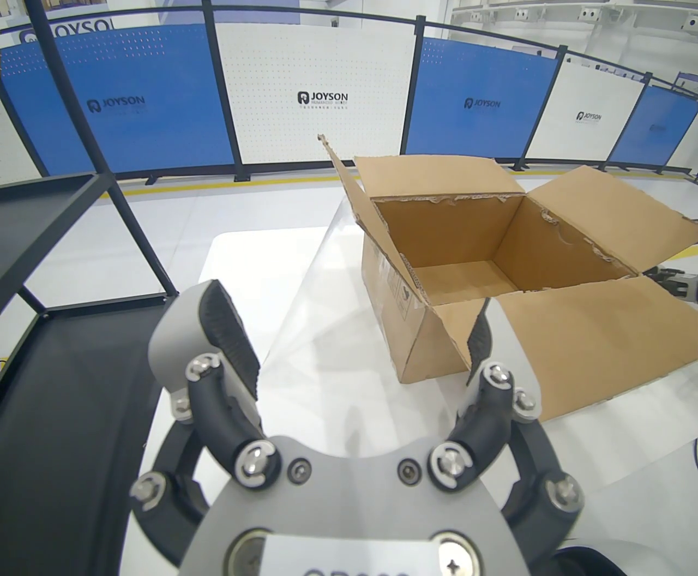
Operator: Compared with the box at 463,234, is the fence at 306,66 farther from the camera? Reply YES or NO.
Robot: YES
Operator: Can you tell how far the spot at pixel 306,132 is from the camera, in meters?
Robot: 2.236 meters
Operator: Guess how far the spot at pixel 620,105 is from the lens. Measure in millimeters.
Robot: 2695 millimeters
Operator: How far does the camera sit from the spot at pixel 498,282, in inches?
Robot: 20.3 inches
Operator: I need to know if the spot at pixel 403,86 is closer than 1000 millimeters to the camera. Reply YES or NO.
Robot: NO
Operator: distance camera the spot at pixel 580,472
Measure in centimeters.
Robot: 28.7 centimeters
